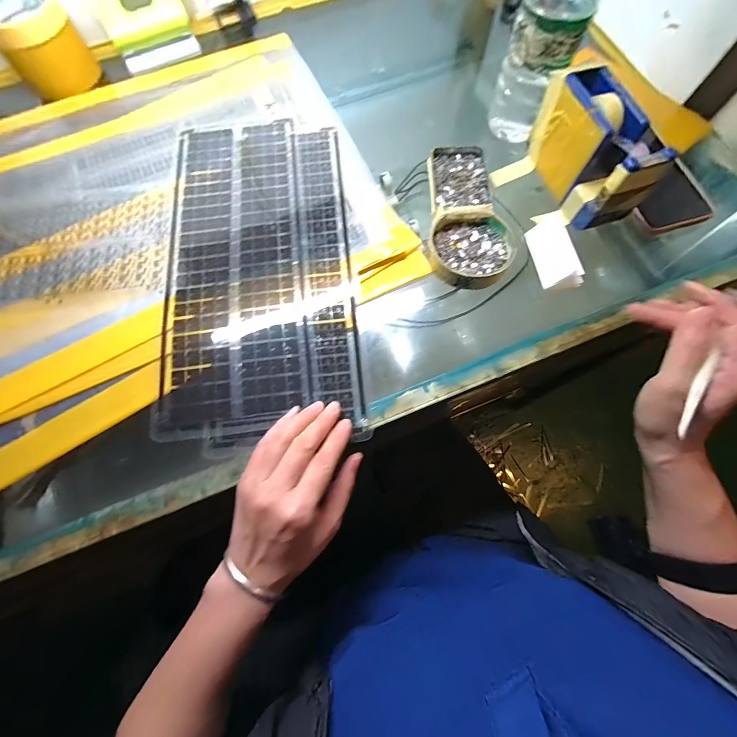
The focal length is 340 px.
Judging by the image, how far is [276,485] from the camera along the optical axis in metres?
0.24

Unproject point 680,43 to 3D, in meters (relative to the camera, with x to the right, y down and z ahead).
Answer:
(0.362, -0.376, 0.395)

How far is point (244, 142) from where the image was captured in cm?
40.3

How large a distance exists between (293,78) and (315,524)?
0.53 m

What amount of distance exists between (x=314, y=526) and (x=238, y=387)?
0.14m

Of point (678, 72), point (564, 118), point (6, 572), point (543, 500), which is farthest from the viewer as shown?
point (543, 500)

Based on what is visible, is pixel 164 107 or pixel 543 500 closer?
pixel 164 107

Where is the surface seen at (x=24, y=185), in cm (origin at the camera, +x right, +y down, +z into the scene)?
(-39.1, -20.8, 38.8)

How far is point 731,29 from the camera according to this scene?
0.35 m

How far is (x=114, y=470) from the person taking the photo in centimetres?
54.2

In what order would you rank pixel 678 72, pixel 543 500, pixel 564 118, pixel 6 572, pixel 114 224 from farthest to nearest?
pixel 543 500 > pixel 678 72 > pixel 114 224 > pixel 564 118 > pixel 6 572

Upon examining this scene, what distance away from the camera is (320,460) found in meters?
0.26

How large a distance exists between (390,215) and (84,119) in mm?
438

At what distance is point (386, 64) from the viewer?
2.149 feet

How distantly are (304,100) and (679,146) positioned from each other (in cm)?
46.4

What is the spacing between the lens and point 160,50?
46.1 centimetres

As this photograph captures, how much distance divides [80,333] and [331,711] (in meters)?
0.37

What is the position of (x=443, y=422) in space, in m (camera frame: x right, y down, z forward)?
(0.139, 0.101, 0.633)

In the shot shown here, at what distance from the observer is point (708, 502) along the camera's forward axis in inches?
10.69

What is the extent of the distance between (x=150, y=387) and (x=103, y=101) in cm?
44.1

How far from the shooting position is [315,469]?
0.25 meters

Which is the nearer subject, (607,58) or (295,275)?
(295,275)
